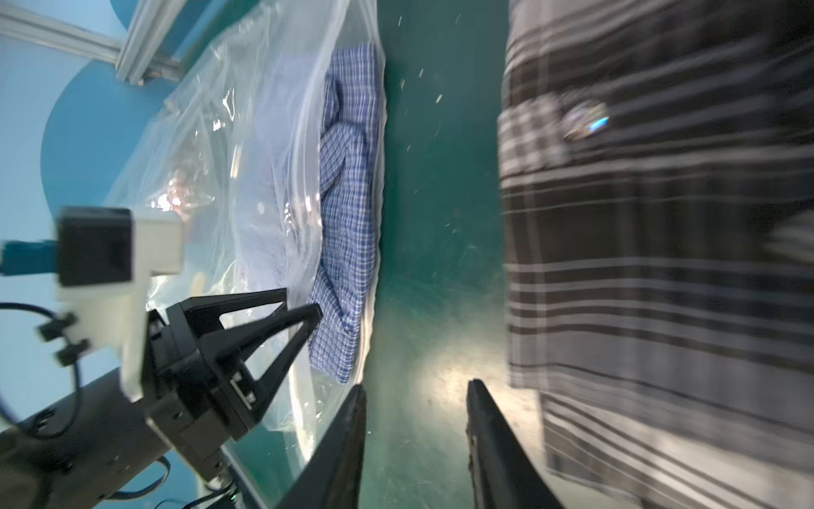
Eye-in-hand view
| alignment offset from the tool axis to the dark plaid cloth at (662,315) | 3.6 inches to the right, 0.8 inches up |
| the dark plaid cloth at (662,315) offset from the jaw tips along pointing direction | 0.9 inches |
